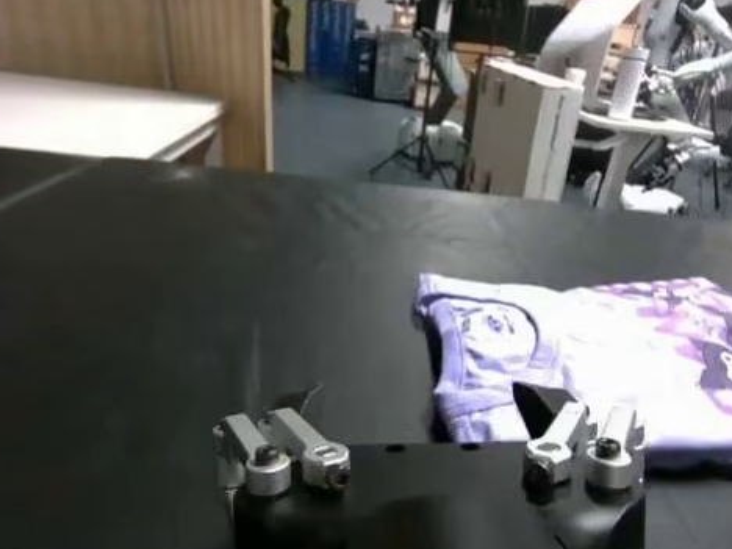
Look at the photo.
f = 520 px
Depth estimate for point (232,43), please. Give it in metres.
roughly 1.182 metres

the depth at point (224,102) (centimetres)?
roughly 122.8 centimetres

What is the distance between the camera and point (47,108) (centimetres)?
roughly 99.8 centimetres

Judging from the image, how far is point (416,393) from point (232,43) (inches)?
roughly 43.1 inches

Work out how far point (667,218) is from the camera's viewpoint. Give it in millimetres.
roughly 694 millimetres

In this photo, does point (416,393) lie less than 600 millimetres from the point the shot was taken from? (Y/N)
Y

